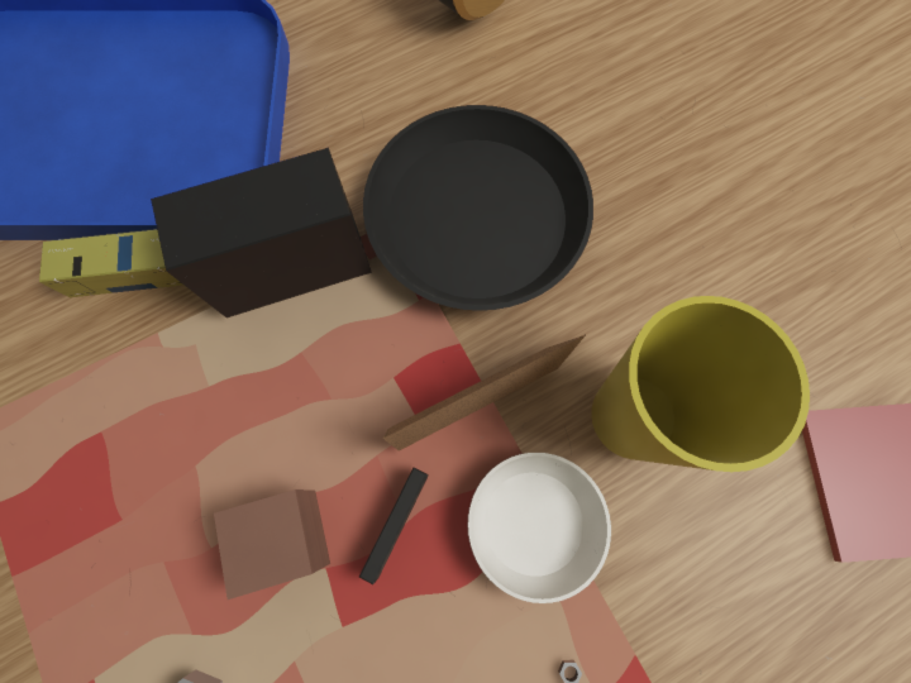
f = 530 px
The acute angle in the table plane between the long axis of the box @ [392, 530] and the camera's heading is 25 degrees.
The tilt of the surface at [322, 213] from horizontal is 0 degrees.
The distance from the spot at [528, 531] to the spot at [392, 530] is 3 inches.
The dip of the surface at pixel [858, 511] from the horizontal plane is 0 degrees.
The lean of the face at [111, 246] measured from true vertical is 90 degrees.
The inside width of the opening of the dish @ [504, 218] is 5 inches.
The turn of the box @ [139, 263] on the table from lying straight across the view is 7 degrees.
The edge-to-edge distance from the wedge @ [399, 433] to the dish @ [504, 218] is 1 inch.
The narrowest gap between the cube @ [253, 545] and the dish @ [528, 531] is 3 inches.
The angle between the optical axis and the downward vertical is 16 degrees.
